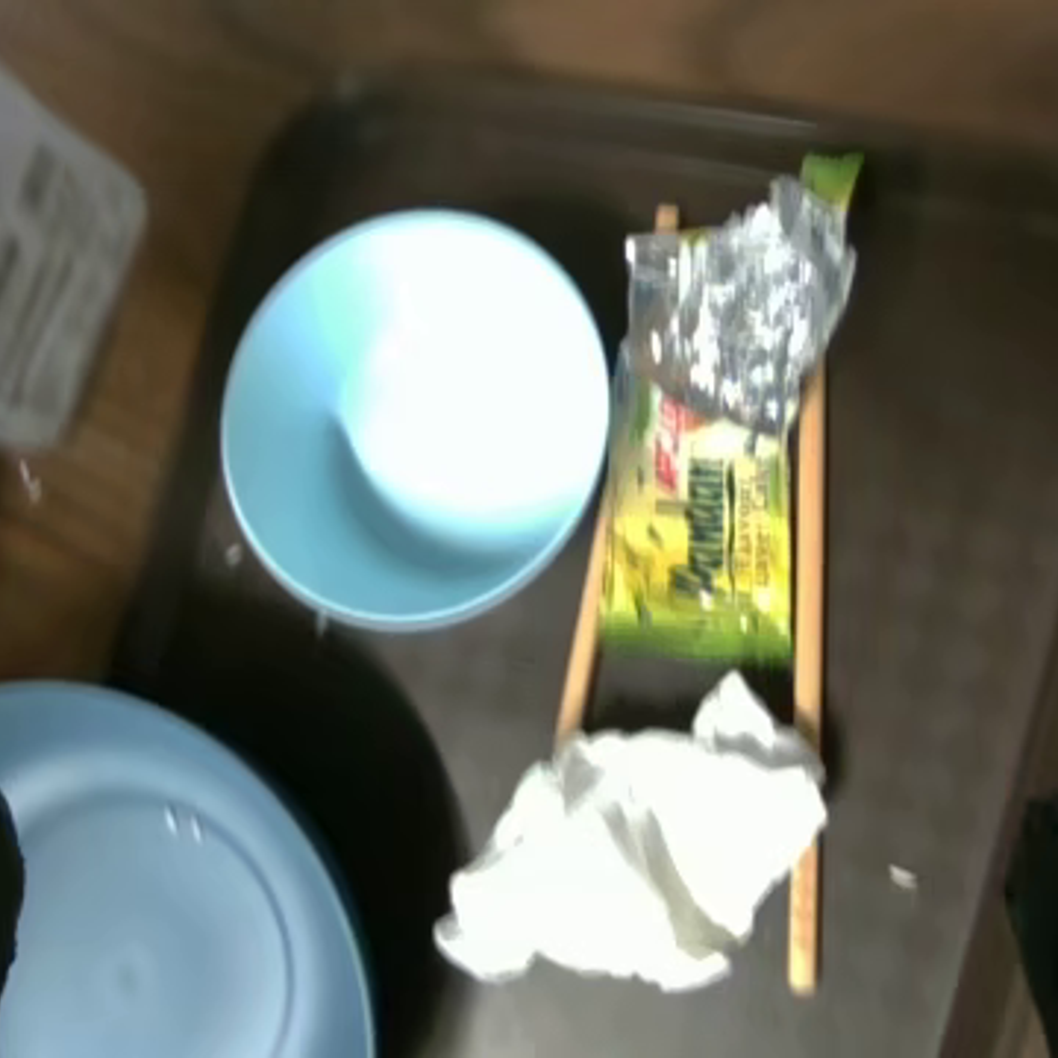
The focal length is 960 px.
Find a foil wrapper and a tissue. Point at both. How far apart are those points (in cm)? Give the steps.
Foil wrapper: at (742, 283), depth ≈ 27.1 cm
Tissue: at (656, 827), depth ≈ 26.6 cm
Offset across the image ≈ 15.5 cm
Depth offset = 27.1 - 26.6 = 0.5 cm
Straight-line distance = √(offset across the image² + depth offset²) = √(15.5² + 0.5²) = 15.5 cm
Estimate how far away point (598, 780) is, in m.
0.27
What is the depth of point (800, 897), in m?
0.27
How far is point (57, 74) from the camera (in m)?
0.39
